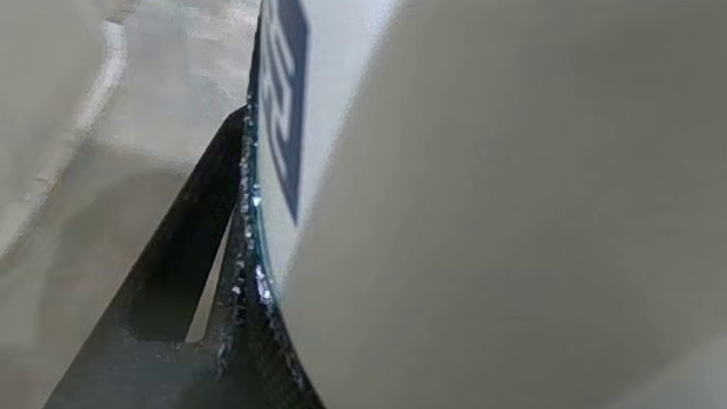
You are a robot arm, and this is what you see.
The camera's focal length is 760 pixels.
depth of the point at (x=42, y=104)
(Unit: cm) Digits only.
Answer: 26.8
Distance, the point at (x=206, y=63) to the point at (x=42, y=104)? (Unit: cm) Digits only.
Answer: 7.4
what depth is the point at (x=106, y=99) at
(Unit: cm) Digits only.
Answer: 30.1
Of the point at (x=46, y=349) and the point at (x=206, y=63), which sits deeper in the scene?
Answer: point at (x=206, y=63)
